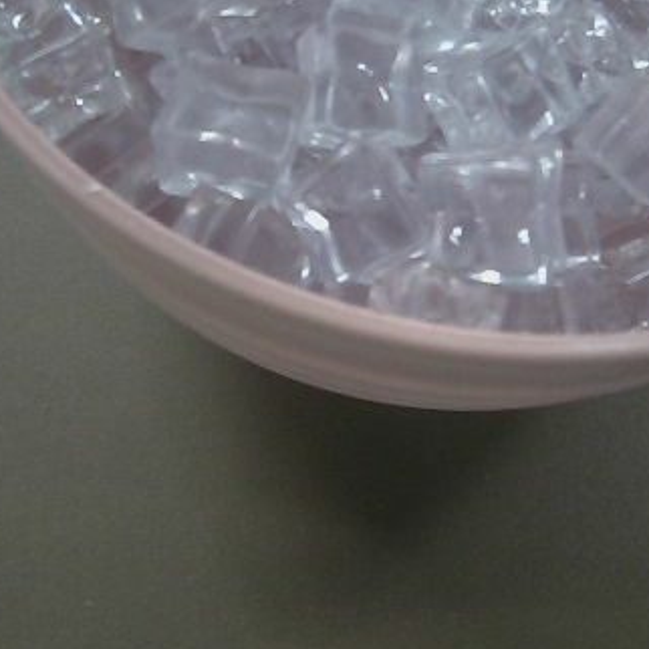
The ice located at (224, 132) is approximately 2.7 cm in width.
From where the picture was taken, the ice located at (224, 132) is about 17.5 cm away.
